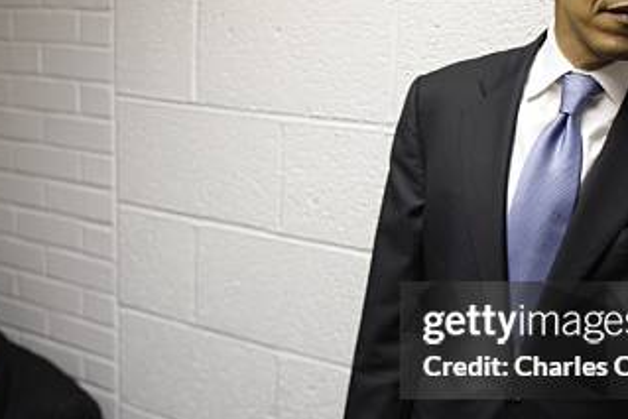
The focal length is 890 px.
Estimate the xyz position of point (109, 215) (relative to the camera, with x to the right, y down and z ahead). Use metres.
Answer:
(-0.56, 0.02, 2.41)

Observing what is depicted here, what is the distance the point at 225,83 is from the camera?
82.5 inches

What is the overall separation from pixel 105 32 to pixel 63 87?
0.78 ft

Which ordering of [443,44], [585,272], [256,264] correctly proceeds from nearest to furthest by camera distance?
[585,272] → [443,44] → [256,264]

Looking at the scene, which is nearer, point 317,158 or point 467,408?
point 467,408

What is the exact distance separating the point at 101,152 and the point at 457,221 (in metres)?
1.34

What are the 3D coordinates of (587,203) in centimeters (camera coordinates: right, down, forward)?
(37, -1, 122)

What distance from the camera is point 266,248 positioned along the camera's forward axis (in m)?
2.08

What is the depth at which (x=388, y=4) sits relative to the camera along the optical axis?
1.80 meters

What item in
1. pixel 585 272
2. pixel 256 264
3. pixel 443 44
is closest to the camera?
pixel 585 272

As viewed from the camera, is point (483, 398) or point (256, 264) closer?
point (483, 398)

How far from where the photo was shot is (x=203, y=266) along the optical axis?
2219 millimetres

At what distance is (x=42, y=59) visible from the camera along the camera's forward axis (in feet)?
8.26

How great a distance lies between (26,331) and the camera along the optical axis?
2719 mm

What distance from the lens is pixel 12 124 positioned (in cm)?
264

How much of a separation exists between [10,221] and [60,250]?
252 mm

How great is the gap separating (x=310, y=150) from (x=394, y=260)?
0.59 metres

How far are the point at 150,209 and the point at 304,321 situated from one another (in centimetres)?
55

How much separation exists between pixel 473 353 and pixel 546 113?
1.25 feet

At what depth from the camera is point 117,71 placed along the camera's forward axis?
91.3 inches

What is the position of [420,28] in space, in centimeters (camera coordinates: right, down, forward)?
(21, -36, 176)

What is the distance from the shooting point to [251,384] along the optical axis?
2.17 metres

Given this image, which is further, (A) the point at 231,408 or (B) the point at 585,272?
(A) the point at 231,408
